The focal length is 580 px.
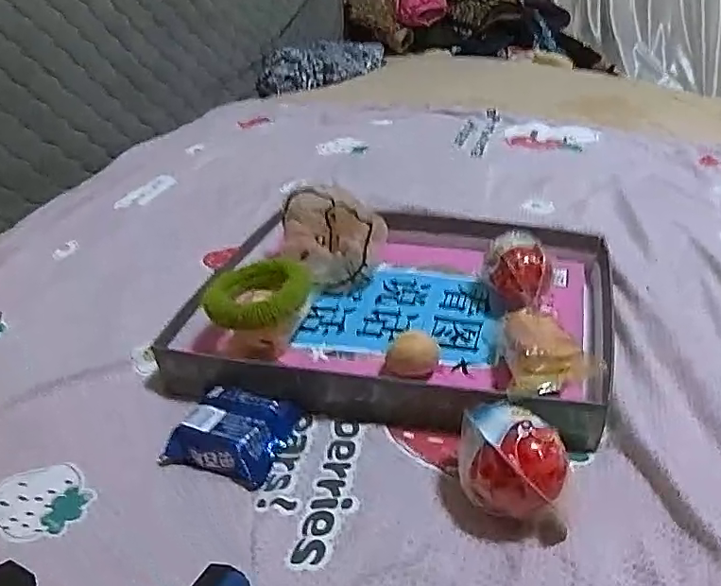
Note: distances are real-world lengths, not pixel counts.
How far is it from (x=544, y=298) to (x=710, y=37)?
235.5 centimetres

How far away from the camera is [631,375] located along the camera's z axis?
349 mm

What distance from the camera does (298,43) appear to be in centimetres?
149.8

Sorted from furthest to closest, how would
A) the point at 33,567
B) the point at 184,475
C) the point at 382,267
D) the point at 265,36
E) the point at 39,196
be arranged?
1. the point at 265,36
2. the point at 39,196
3. the point at 382,267
4. the point at 184,475
5. the point at 33,567

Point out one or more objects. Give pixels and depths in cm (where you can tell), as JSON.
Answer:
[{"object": "blue biscuit pack", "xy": [233, 437], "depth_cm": 31.6}, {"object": "green hair ring", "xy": [257, 292]}, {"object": "small round cake", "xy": [413, 353], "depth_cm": 35.9}, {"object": "shallow dark tray", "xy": [351, 391], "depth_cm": 34.2}, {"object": "wrapped bun", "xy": [545, 344], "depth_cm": 32.4}, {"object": "plush toy", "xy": [330, 231], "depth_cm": 49.9}]

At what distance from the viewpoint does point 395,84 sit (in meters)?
1.27

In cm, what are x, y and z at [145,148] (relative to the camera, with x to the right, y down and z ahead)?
(-34.5, -23.3, 85.6)

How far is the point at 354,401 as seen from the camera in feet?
1.13

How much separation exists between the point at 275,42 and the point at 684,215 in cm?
115.0

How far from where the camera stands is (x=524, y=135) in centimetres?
82.3

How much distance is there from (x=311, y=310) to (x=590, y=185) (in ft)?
1.18

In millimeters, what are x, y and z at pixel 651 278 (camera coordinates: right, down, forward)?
(247, -19, 456)

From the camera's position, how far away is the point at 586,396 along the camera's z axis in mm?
313

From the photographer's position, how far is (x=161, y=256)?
1.816 ft

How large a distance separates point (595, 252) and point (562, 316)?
9.4 cm

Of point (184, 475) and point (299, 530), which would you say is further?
point (184, 475)

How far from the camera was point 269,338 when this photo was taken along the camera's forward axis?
0.40 metres
